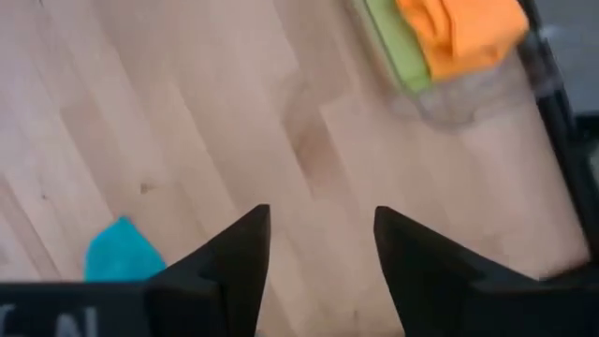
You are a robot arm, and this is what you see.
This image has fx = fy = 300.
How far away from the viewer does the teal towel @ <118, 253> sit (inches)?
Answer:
About 14.3 inches from the camera.
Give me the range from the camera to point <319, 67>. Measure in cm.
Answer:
35.0 centimetres or so.
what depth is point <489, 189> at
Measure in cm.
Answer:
It's about 36.8 centimetres away.
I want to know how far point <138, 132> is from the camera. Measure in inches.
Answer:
Estimated at 14.1 inches.
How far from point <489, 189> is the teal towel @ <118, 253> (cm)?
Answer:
Around 45.7 centimetres, point to point.
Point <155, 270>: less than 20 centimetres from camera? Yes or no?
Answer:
No
